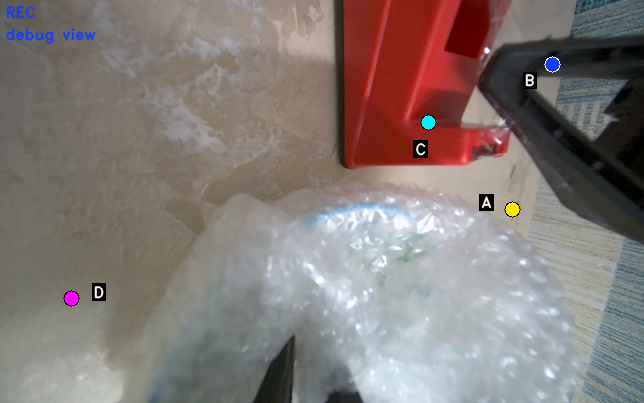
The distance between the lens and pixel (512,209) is 12.9 in.
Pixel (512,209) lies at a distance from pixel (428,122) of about 13.0 in.
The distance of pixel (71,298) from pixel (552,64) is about 7.6 in.
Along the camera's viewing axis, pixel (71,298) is 3.2 in out.
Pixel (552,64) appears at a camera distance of 3.2 in.
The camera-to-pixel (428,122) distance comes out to 4.1 in.
